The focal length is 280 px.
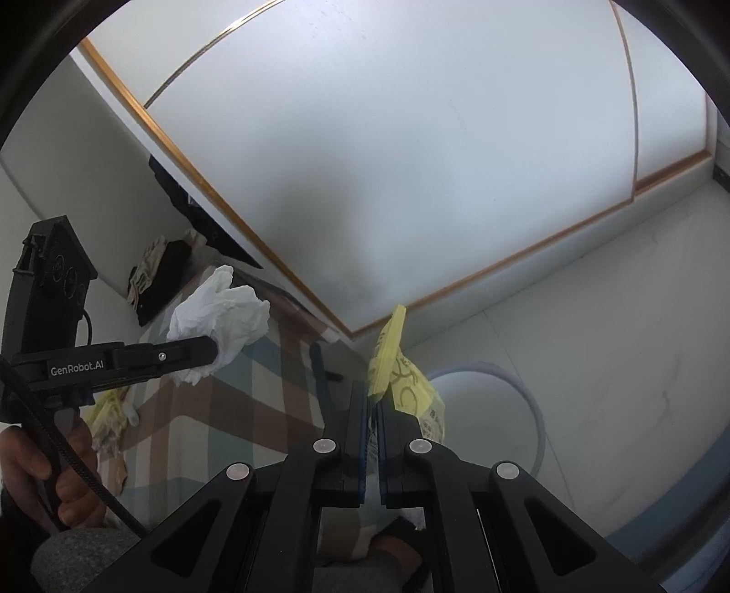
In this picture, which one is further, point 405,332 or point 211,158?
point 405,332

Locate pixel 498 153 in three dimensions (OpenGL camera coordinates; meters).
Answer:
(0.188, 0.243, -0.337)

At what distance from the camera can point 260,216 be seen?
354 mm

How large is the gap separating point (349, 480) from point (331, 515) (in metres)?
0.275

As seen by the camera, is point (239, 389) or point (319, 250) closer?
point (239, 389)

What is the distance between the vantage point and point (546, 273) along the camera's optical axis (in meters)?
0.557

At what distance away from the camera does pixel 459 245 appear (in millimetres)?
461

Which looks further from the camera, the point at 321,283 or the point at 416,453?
the point at 321,283

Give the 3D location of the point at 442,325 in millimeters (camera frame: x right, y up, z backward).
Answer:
(158, -20, -613)

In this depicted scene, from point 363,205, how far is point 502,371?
28.5 cm

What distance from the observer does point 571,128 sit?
299 mm

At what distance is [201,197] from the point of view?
30.3 cm

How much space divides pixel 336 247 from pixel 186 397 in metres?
0.297

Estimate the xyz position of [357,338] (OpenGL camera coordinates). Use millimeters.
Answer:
(-28, -45, -582)

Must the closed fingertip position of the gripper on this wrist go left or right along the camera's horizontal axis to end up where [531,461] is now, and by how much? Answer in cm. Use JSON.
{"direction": "right", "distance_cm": 17.2}

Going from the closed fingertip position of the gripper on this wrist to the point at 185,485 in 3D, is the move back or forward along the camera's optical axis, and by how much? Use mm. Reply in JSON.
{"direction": "forward", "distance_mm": 43}

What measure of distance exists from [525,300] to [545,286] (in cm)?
6.4

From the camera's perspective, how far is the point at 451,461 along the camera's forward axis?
0.224 feet

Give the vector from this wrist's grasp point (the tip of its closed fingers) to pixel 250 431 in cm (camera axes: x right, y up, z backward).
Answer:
(-14.1, -9.6, -15.6)

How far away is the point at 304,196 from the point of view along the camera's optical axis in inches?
13.68

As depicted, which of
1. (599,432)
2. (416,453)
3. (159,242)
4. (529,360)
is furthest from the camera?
(159,242)

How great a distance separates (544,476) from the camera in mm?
365

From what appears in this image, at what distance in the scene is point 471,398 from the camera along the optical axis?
37.5 centimetres

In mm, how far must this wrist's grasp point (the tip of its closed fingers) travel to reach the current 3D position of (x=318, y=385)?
409

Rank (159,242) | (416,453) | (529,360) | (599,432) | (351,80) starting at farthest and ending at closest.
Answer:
(159,242) > (529,360) > (599,432) > (351,80) > (416,453)

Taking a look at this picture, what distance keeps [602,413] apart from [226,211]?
2.301 feet

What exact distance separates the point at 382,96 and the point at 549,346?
530mm
